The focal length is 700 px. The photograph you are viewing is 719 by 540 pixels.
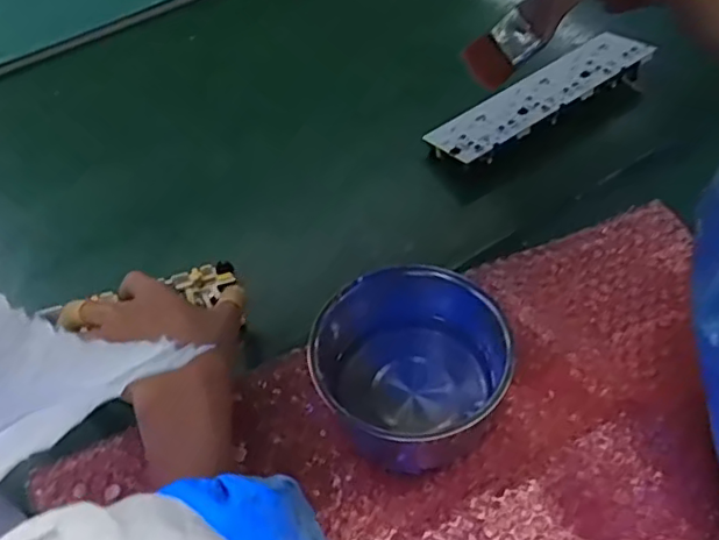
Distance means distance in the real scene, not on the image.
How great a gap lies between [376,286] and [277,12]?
0.421 metres

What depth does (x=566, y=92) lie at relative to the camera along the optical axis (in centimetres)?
66.0

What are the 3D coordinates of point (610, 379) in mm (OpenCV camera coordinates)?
(158, 69, 445)

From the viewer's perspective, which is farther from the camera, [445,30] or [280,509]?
[445,30]

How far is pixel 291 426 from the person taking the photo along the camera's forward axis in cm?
46.9

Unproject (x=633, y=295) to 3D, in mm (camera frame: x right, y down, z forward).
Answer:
(200, 18, 513)

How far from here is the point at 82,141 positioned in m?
0.718

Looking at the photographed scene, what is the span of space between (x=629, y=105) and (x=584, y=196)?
0.450ft

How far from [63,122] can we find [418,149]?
37.7 centimetres

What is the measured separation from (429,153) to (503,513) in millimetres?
334

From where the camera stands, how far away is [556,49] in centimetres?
67.6

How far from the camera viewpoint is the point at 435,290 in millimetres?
471

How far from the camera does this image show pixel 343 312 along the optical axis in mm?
464

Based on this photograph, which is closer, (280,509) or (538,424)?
(280,509)

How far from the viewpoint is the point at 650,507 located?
0.399 meters

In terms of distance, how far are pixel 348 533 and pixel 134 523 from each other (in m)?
0.291

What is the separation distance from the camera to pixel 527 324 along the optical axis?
483 mm

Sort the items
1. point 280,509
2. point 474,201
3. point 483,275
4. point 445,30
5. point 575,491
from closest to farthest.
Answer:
point 280,509 → point 575,491 → point 483,275 → point 474,201 → point 445,30

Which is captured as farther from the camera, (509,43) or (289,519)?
(509,43)

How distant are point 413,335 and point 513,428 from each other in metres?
0.091

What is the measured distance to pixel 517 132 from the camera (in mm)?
630

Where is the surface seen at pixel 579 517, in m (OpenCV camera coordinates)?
(0.129, 0.144, 0.412)

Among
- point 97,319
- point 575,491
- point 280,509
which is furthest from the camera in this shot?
point 97,319
